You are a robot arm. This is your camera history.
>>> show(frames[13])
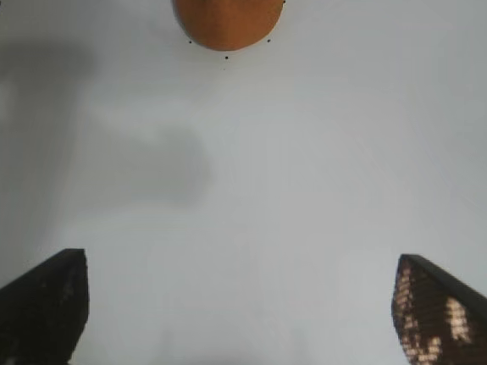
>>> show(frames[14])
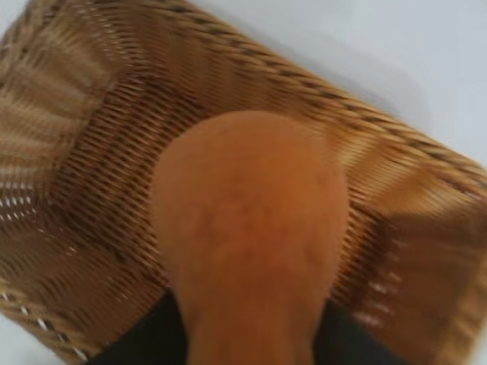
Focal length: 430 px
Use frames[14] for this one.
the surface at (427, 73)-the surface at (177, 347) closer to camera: surface at (177, 347)
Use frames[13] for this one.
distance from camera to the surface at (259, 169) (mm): 325
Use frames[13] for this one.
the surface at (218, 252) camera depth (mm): 328
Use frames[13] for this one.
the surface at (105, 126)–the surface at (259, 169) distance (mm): 120
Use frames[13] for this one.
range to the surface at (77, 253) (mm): 113
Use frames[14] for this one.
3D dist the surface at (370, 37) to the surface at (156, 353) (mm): 202
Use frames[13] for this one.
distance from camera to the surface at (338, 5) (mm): 321
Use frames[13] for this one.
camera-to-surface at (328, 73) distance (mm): 322
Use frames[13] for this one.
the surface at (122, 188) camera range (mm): 330
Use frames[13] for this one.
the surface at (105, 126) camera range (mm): 329
